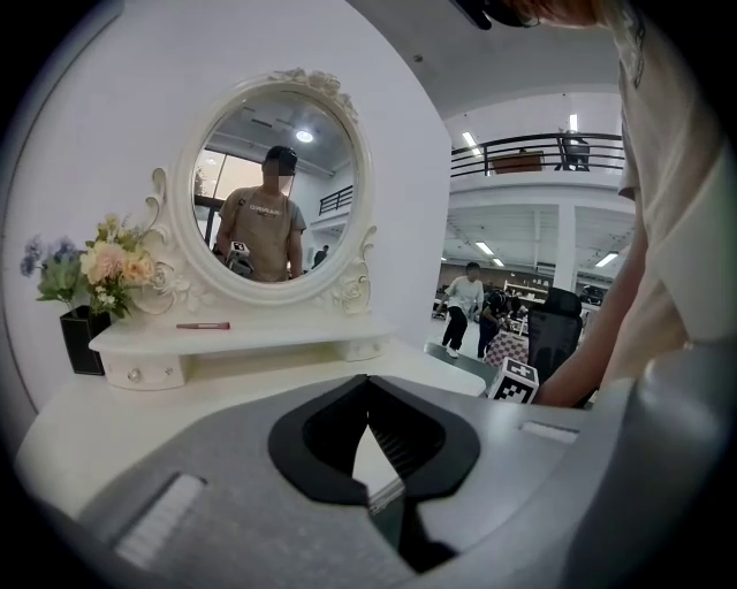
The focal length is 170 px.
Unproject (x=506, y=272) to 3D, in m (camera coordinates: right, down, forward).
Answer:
(5.180, -0.718, 5.507)

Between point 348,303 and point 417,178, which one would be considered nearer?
point 348,303

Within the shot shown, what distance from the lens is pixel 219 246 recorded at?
0.339m

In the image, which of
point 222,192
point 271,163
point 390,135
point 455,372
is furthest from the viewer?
point 390,135

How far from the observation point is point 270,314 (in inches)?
16.33

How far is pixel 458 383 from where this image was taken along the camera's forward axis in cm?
43.3

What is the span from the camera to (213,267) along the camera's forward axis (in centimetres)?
31.6

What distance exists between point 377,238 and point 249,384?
0.593 meters

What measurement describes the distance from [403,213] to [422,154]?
0.390 metres

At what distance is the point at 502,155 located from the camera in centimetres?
217.6

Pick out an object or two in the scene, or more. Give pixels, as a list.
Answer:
- oval mirror [275, 190]

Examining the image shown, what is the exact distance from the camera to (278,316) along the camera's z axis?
1.410ft

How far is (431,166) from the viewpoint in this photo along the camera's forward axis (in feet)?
2.676

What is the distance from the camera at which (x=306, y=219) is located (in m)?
0.487

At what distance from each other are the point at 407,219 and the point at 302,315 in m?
0.599

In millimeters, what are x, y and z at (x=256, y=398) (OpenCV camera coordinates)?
(-216, 208, 269)

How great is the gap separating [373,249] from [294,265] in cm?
29.5

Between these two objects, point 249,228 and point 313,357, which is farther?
point 313,357
